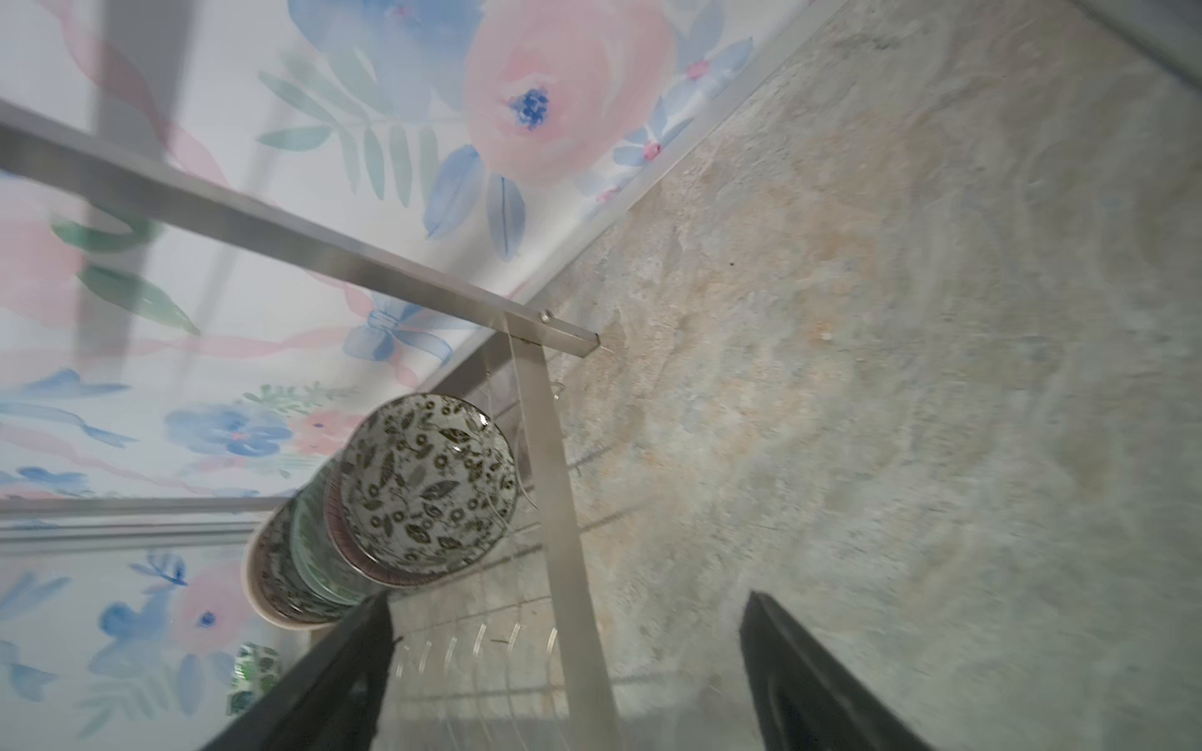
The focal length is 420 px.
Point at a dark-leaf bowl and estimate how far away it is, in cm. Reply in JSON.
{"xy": [429, 480], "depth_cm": 32.4}
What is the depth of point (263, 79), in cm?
25.1
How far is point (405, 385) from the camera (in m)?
0.547
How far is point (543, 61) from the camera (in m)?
0.272
